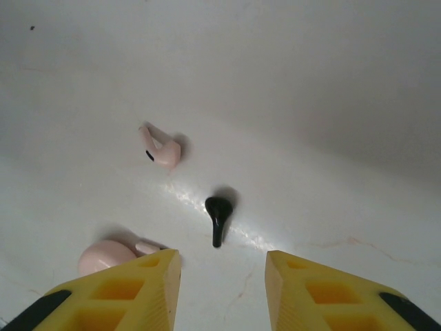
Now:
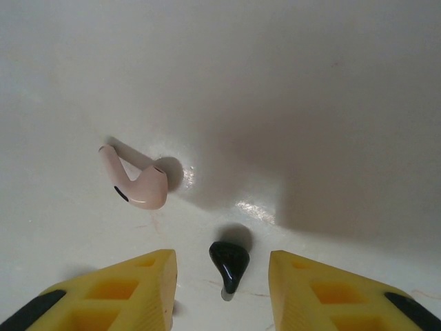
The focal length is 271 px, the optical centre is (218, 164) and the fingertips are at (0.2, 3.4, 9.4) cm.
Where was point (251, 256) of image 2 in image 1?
[235, 208]
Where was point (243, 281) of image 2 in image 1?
[229, 231]
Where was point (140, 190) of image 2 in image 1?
[162, 155]
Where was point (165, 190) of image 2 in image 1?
[178, 156]
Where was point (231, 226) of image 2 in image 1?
[222, 185]
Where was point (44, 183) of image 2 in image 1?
[96, 155]
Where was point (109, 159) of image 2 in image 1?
[144, 135]
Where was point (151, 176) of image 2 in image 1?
[170, 145]
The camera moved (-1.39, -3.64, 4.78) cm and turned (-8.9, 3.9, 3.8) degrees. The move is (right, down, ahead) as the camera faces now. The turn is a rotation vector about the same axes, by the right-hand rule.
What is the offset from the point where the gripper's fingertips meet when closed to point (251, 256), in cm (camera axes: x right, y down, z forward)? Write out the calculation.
Same point in image 1: (235, 208)
Lens distortion: small
With the camera's turn undone = (235, 208) rotated by (8.9, -3.9, -3.8) degrees = (218, 165)
Disparity in y = 165 - 256 = -91 px
Pixels from centre = 165 - 164 = 1 px
Depth = (focal length * move down - pixels from centre * move ahead) / disparity = (271 * (-3.64) - 1 * 4.78) / (-91) = (-986.44 - 4.78) / (-91) = -991.22 / (-91) = 10.9 cm
Right of the camera = (x - centre x) * depth / focal length = (251 - 218) * 10.9 / 271 = 1.3 cm
Down from the camera = (y - centre y) * depth / focal length = (256 - 164) * 10.9 / 271 = 3.7 cm
Offset = (right, down, depth) - fingertips = (1.3, 3.7, 10.9) - (0.2, 3.4, 9.4) = (1.1, 0.3, 1.5) cm
Between the fingers? maybe
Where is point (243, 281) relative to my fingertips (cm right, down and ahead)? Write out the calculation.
Same point in image 1: (229, 231)
Lens distortion: small
With the camera's turn undone = (229, 231) rotated by (8.9, -3.9, -3.8) degrees = (213, 187)
Disparity in y = 187 - 281 = -94 px
Pixels from centre = 187 - 164 = 23 px
Depth = (focal length * move down - pixels from centre * move ahead) / disparity = (271 * (-3.64) - 23 * 4.78) / (-94) = (-986.44 - 109.94) / (-94) = -1096.38 / (-94) = 11.7 cm
Right of the camera = (x - centre x) * depth / focal length = (243 - 218) * 11.7 / 271 = 1.1 cm
Down from the camera = (y - centre y) * depth / focal length = (281 - 164) * 11.7 / 271 = 5.1 cm
Offset = (right, down, depth) - fingertips = (1.1, 5.1, 11.7) - (0.2, 3.4, 9.4) = (0.9, 1.7, 2.3) cm
Between the fingers? no
